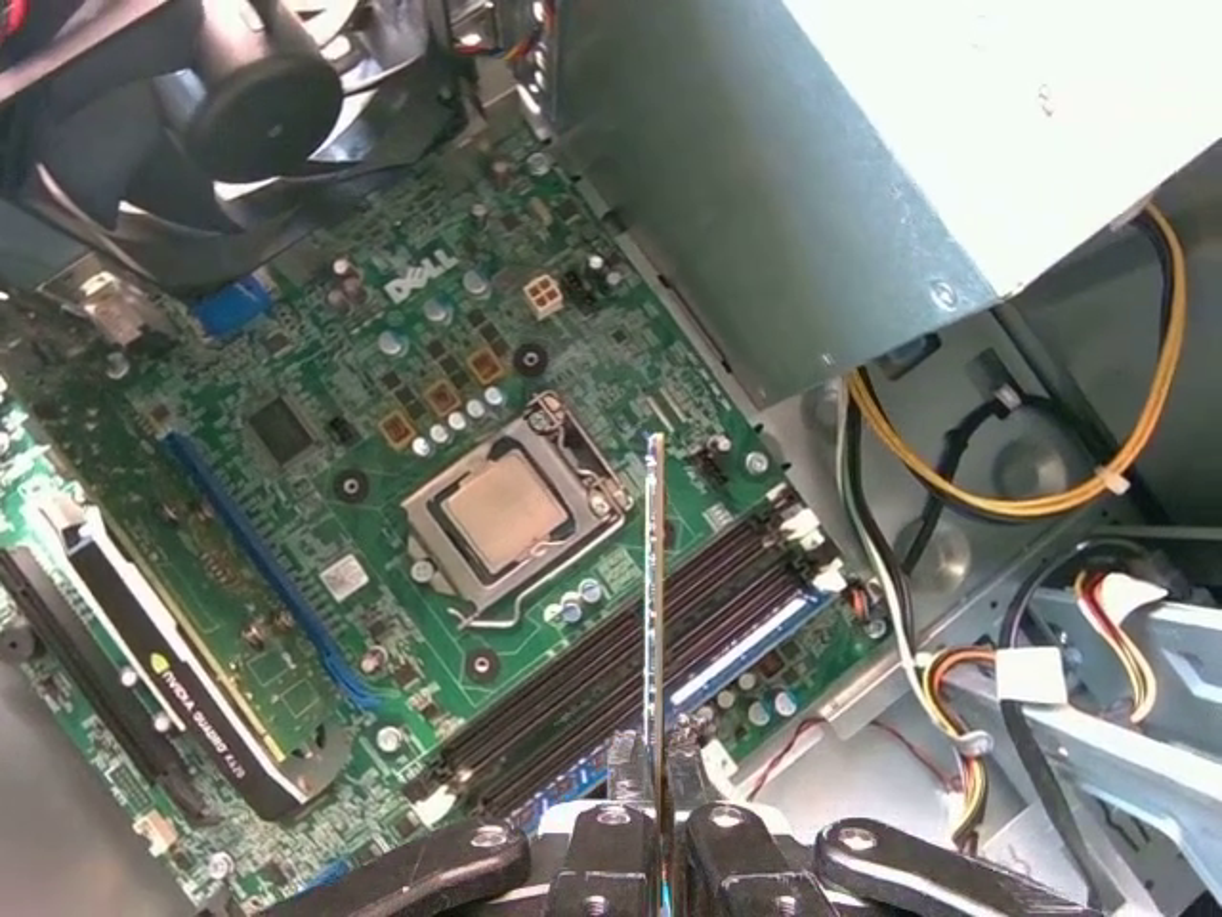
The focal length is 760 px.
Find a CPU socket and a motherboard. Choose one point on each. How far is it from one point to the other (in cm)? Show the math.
CPU socket: at (531, 495), depth ≈ 25.9 cm
Motherboard: at (319, 533), depth ≈ 25.7 cm
Gap across the image ≈ 7.3 cm
Depth gap = 25.9 − 25.7 = 0.2 cm
Straight-line distance = √(gap across the image² + depth gap²) = √(7.3² + 0.2²) = 7.3 cm
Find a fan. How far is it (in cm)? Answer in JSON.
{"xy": [218, 90], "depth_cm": 14.9}
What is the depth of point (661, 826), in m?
0.119
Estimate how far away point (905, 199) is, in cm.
13.8
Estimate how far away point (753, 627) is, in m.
0.250
